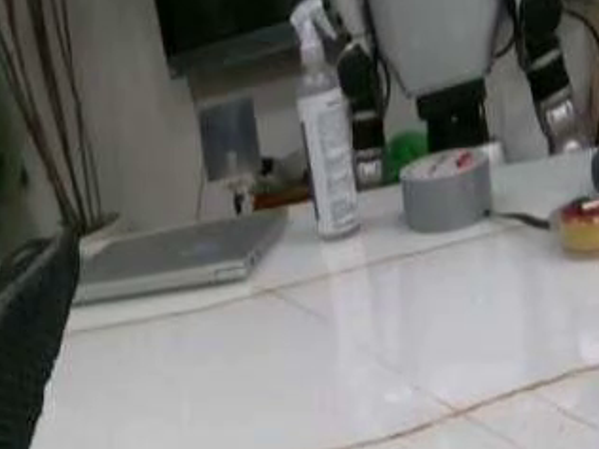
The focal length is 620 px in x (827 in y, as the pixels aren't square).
**Question:** Is it the case that the spot at (222, 108) lies farther from the camera than the spot at (283, 125)?
**Answer:** nope

**Question:** distance from camera to the spot at (474, 442)?
**Answer:** 0.38 metres

**Question:** How distant is the spot at (218, 91) from the spot at (283, 125)?
**Answer:** 0.30 metres

**Question:** Tell me the distance between the camera and the spot at (594, 8).
**Answer:** 2.04 metres

**Question:** Checking: how far is the spot at (594, 8) from the spot at (91, 340)?
**Answer:** 1.91 metres

**Question:** Camera-to-spot at (550, 120) range?
**Answer:** 0.96 metres

**Question:** Of the two, the spot at (91, 340) and the spot at (218, 91), which is closest to the camera?
**Answer:** the spot at (91, 340)

**Question:** Distance, the spot at (222, 108) to the spot at (474, 442)?
**Answer:** 1.76 metres

